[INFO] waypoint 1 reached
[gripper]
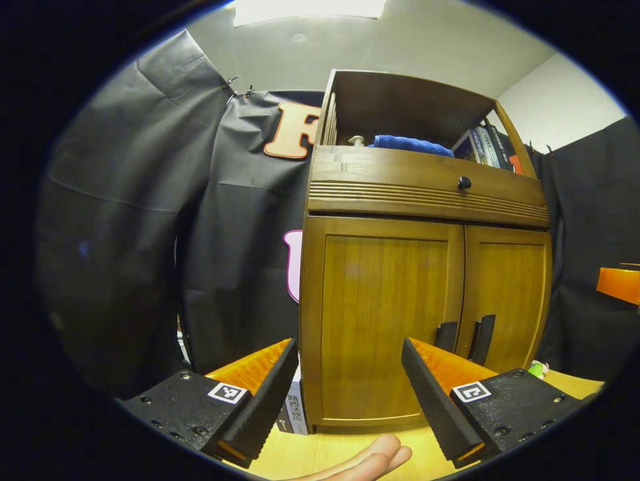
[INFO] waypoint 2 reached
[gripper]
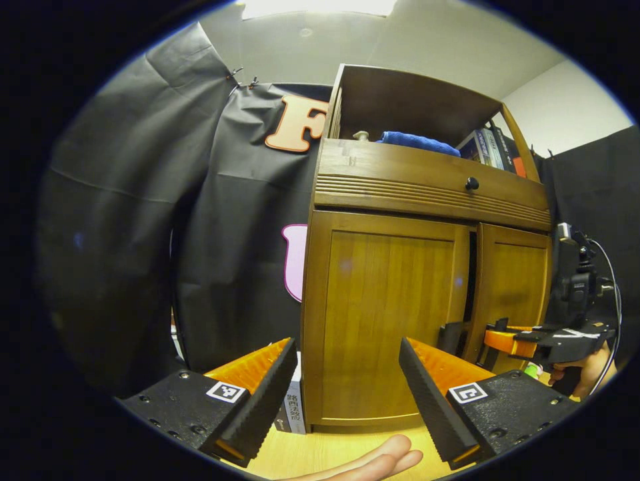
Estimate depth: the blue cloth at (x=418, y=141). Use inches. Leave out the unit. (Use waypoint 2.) 13.6
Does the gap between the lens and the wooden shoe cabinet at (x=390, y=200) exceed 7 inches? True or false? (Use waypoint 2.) true
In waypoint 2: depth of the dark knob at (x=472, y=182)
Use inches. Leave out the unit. 11.2
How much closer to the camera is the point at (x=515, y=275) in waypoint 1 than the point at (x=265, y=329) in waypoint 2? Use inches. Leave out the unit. 14.8
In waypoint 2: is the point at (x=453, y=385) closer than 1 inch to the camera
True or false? false
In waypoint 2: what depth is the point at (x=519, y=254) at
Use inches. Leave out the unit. 11.0
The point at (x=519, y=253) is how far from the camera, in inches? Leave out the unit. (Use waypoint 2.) 11.0
